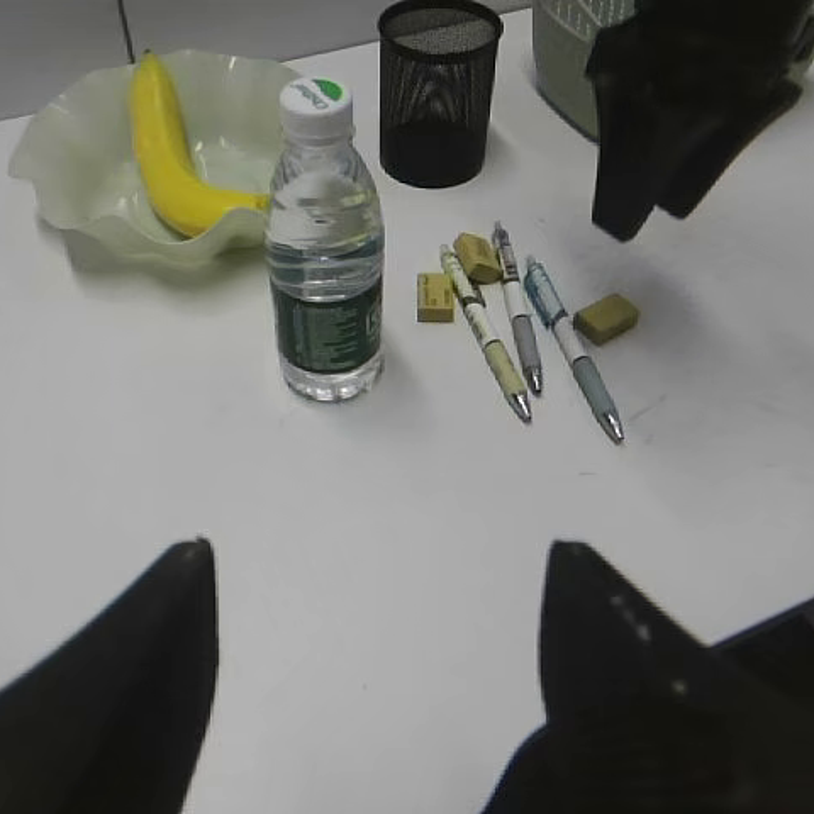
Forward gap along the gripper's pointing direction between gripper tips and the banana located at (190, 204)? In inches, please. Answer: 16.8 inches.
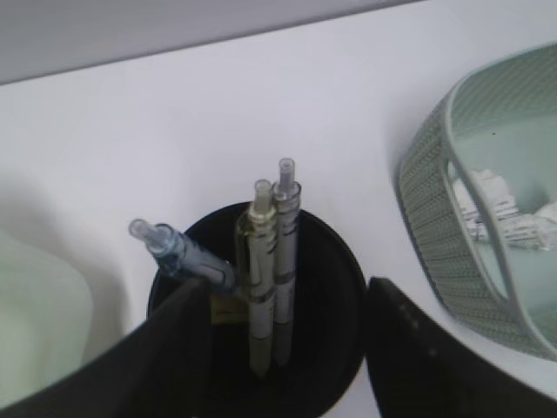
Forward gap along the gripper's pointing direction between gripper tips and the pen located at (178, 256)? In inches, please. Answer: 1.0 inches.
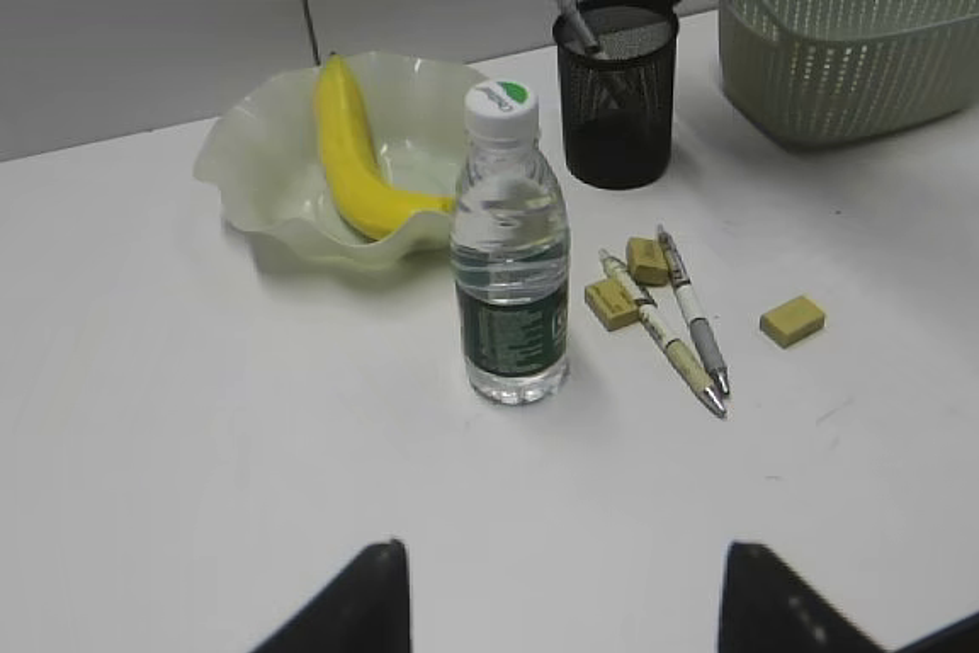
Forward gap along the gripper's pointing direction between gripper tips and the grey pen located at (692, 313)? In inches, please. Answer: 15.0 inches.
